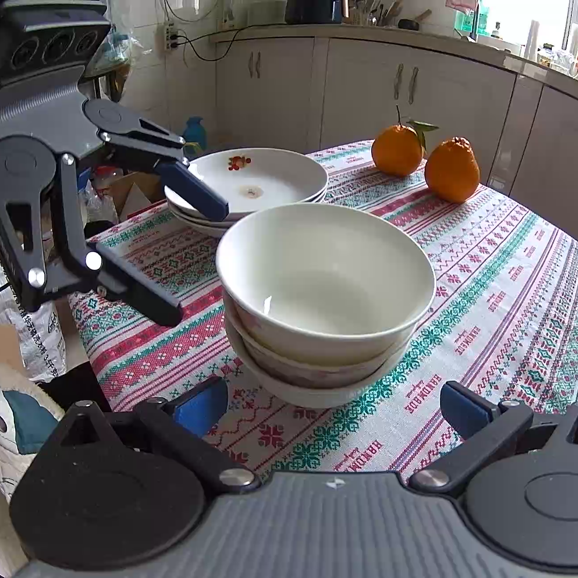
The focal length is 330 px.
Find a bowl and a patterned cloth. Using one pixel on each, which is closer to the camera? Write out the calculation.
Bowl: pixel (325, 283), depth ~ 19.7 cm
Patterned cloth: pixel (530, 318), depth ~ 29.0 cm
Compare the depths: 19.7 < 29.0
Closer: bowl
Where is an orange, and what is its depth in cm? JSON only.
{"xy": [451, 167], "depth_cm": 40.0}
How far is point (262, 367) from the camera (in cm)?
15.3
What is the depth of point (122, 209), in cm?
95.0
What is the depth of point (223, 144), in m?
1.686
